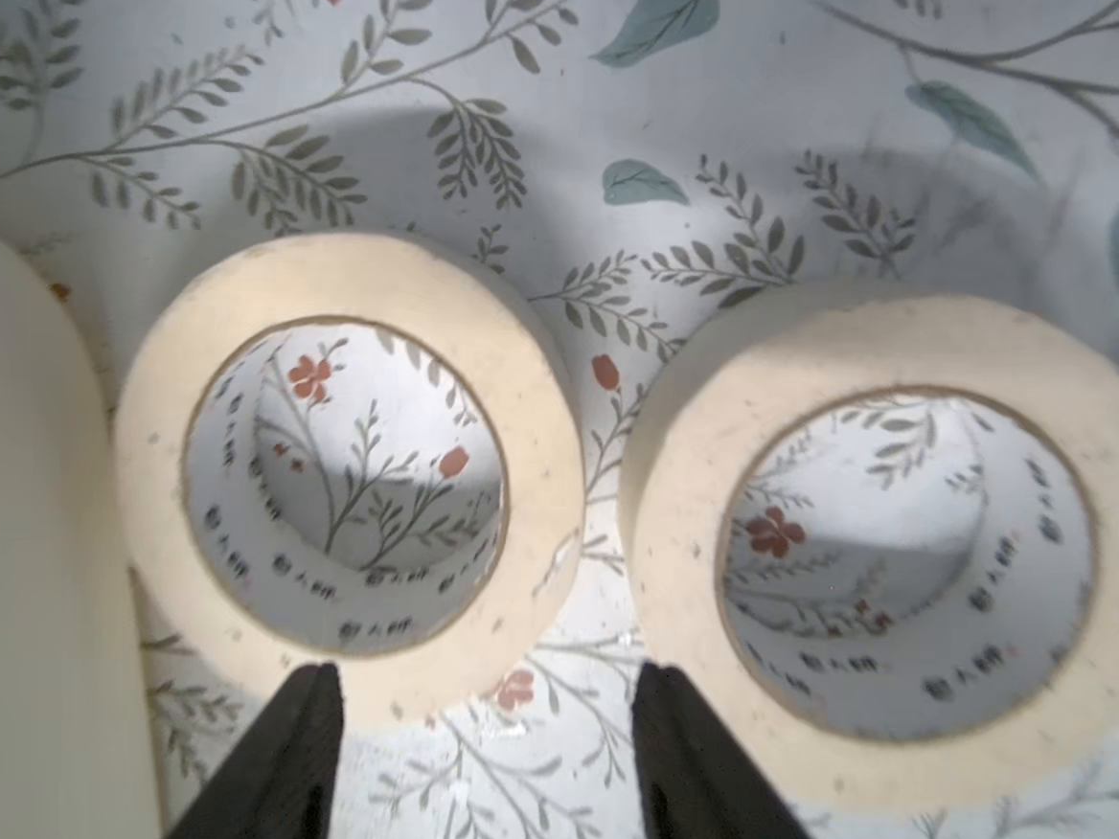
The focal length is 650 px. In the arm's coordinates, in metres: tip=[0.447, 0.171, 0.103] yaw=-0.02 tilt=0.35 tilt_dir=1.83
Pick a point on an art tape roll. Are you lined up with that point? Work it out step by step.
Art tape roll: at (422, 629)
Going straight down, the gripper lands at: (525, 533)
Error right in the picture: about -0.025 m
Error up in the picture: about -0.027 m
Picture right, in the arm's axes = (cos(yaw), sin(yaw)) = (cos(-0.02), sin(-0.02)) = (1.000, -0.020)
Picture up, in the arm's axes = (-sin(yaw), cos(yaw)) = (0.020, 1.000)
Move = error right * picture right + error up * picture up = -0.025 * (1.000, -0.020) + (-0.027) * (0.020, 1.000) = (-0.026, -0.026) m
New position = tip + move = (0.447, 0.171) + (-0.026, -0.026) = (0.421, 0.145) m
Distance to move = sqrt((-0.026)^2 + (-0.026)^2) = 0.037 m
Lined up (within 0.02 m)? 0.037 >= 0.02, so no
